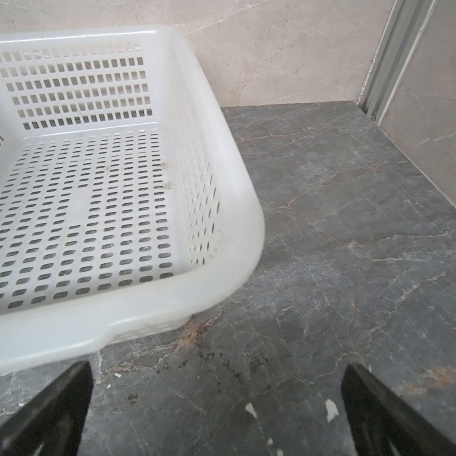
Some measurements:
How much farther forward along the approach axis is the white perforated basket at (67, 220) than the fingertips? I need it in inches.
6.3 in
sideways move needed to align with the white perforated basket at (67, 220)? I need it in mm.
Left by 148 mm
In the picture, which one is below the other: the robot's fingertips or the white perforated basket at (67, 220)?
The robot's fingertips
